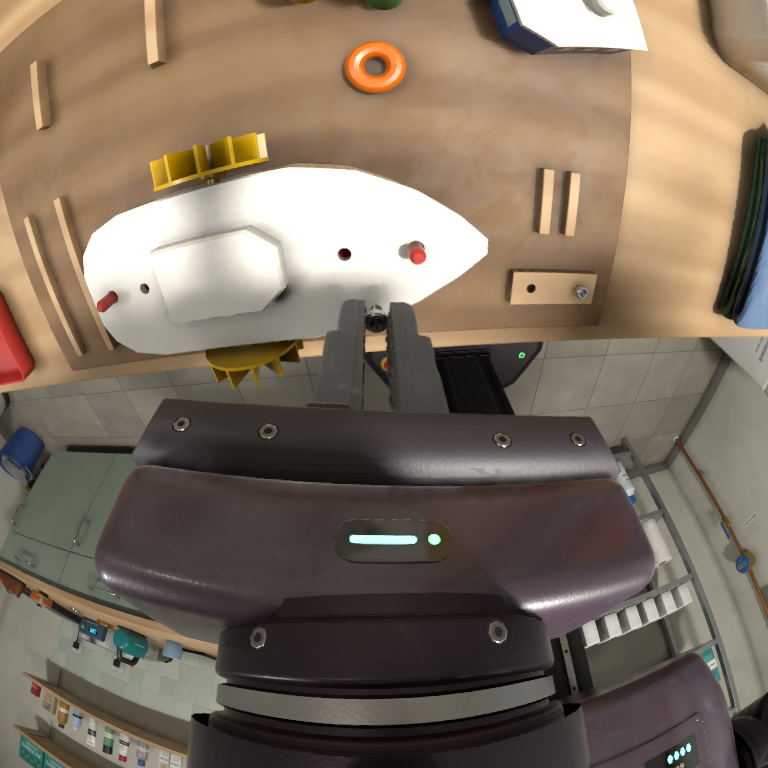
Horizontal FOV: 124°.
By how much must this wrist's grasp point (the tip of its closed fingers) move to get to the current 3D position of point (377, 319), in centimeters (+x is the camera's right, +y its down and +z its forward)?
(0.1, 0.1, -0.4)

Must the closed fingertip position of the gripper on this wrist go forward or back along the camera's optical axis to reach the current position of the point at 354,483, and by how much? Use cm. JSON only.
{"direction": "back", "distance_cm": 9.6}

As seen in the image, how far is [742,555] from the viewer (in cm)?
96.9

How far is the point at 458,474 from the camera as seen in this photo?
0.219 feet

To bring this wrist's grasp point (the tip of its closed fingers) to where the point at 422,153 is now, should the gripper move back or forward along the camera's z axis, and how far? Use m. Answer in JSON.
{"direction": "forward", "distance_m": 0.019}

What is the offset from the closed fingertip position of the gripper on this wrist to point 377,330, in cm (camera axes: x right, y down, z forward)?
(0.1, 0.5, -0.1)

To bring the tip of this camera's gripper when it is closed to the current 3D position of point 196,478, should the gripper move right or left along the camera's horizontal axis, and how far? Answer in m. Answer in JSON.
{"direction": "left", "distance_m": 0.032}

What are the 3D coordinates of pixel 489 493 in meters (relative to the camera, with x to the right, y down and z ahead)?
(0.020, 0.021, 0.063)

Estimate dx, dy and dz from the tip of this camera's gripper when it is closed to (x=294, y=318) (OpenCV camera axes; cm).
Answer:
(-4.6, -0.7, 3.0)

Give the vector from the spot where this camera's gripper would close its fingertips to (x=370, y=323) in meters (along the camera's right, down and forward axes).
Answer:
(-0.002, 0.002, -0.004)

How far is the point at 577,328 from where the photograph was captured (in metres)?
0.277

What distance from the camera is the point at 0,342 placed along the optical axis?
24.5cm

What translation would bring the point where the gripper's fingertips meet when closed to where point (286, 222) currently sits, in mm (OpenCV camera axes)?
(-44, -50, -3)

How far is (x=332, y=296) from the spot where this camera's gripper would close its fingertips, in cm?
3.8

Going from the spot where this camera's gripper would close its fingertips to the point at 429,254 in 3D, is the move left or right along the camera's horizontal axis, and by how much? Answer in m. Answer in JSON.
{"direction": "right", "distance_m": 0.027}

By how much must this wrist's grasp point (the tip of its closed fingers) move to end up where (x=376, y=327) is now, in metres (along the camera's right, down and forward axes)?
(0.000, 0.003, 0.001)

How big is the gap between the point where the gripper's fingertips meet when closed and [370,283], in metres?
0.030
